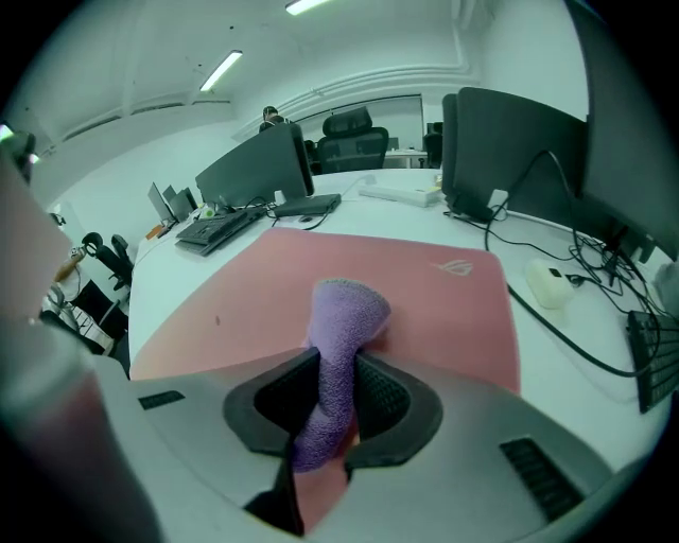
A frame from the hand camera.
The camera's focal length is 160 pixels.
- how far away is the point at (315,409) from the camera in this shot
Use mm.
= 81
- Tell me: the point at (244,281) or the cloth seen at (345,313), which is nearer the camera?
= cloth seen at (345,313)
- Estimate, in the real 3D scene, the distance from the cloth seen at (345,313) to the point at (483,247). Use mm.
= 249
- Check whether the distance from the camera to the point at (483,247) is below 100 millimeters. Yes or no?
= no
